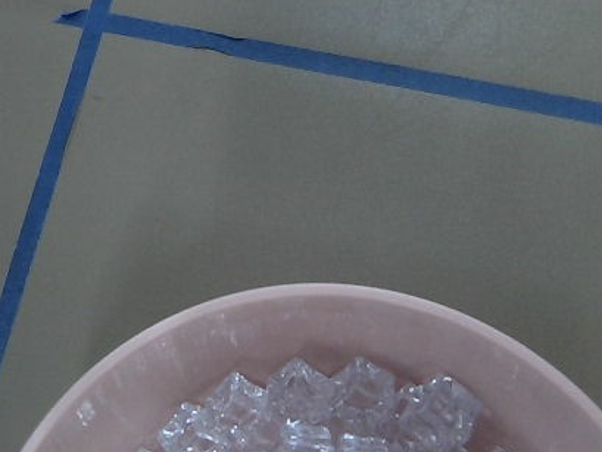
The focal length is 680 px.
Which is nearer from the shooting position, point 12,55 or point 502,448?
point 502,448

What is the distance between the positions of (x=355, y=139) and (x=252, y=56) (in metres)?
0.062

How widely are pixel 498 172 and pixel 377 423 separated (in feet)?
0.407

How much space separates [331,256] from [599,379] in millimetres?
120

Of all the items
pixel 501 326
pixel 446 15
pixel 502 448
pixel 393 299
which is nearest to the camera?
pixel 393 299

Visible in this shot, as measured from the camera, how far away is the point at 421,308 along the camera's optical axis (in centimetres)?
19.9

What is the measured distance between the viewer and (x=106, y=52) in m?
0.319

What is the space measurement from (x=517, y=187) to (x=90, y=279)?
0.193m

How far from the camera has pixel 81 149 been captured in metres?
0.311

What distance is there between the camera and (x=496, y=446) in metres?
0.244

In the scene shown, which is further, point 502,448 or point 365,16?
point 365,16

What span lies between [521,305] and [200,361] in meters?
0.140

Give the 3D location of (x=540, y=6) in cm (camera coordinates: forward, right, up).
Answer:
(31.9, 10.9, 10.0)

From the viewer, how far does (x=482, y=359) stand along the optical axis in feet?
0.699

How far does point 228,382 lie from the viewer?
0.256 metres

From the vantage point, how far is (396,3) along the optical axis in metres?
0.320

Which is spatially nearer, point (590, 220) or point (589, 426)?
point (589, 426)

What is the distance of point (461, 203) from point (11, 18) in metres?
0.231

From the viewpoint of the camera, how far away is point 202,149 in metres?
0.309

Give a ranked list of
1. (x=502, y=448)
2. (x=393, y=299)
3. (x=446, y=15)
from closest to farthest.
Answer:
(x=393, y=299) → (x=502, y=448) → (x=446, y=15)

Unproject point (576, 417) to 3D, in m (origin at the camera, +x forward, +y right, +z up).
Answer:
(0.202, 0.079, -0.055)

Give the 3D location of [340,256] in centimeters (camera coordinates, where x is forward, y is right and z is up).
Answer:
(29.9, 1.7, -1.4)

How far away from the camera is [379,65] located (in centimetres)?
31.5
